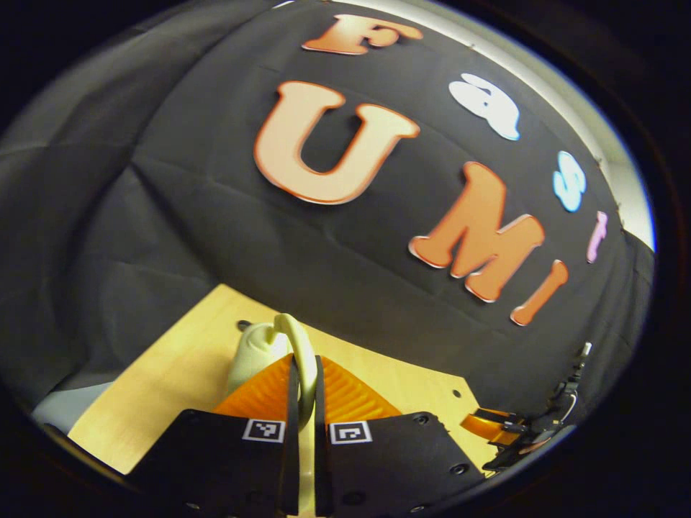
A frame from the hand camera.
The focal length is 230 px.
**Question:** Please report the distance between the lens and the spot at (289, 374).
**Answer:** 0.107 m

**Question:** Which of these two is further from the camera: the spot at (404, 113), the spot at (255, 423)?
**Answer:** The spot at (404, 113)

**Question:** Let me know the depth of the spot at (313, 288).
**Answer:** 0.631 m

**Question:** What distance separates the spot at (422, 419) from the camera?
**Answer:** 0.065 m

**Question:** Compare the spot at (276, 295) with the spot at (358, 189): which one is closer to the camera?
**Answer:** The spot at (358, 189)

**Question:** Please compute the straight-line distance between the spot at (358, 189) and the spot at (404, 113).
**Answer:** 0.259 m

**Question:** How far are the spot at (289, 374) and the spot at (255, 423) from each other?
**Answer:** 0.050 m

